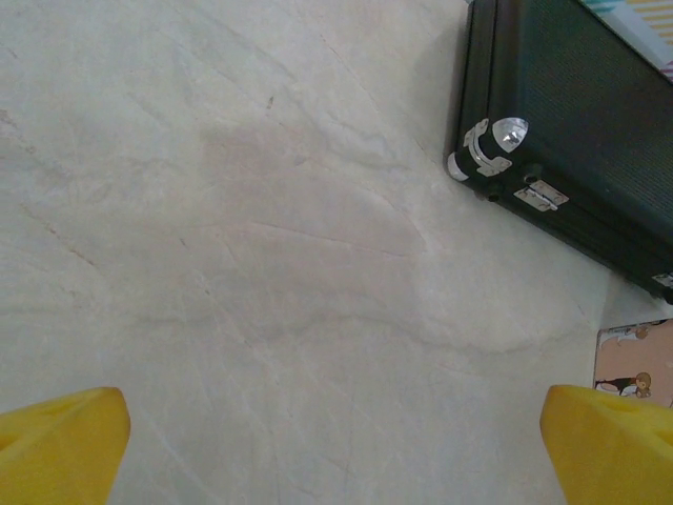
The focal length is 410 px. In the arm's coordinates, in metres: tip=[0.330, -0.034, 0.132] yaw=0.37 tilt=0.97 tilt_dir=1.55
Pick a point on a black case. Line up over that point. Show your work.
Black case: pixel (564, 139)
Where the gripper would land: (210, 421)
Gap right in the picture ≈ 0.196 m
Gap up in the picture ≈ 0.175 m
Picture right, in the arm's axes = (cos(yaw), sin(yaw)) = (cos(0.37), sin(0.37)) = (0.932, 0.362)
Picture up, in the arm's axes = (-sin(yaw), cos(yaw)) = (-0.362, 0.932)
Move = gap right × picture right + gap up × picture up = 0.196 × (0.932, 0.362) + 0.175 × (-0.362, 0.932) = (0.119, 0.234) m
Goal = tip + move = (0.330, -0.034) + (0.119, 0.234) = (0.449, 0.200) m
Length of the move = √(0.119² + 0.234²) = 0.263 m
Lined up before moving (within 0.02 m)? 0.263 ≥ 0.02, so no
